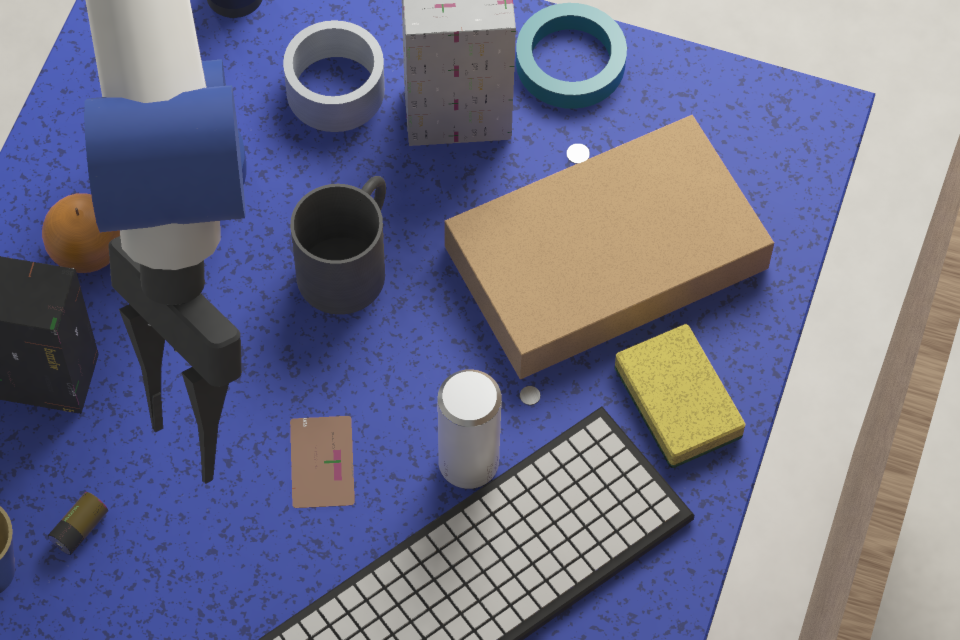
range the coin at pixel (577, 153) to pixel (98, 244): 0.45 m
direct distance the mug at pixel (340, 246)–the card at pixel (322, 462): 0.22 m
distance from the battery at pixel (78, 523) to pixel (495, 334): 0.41 m
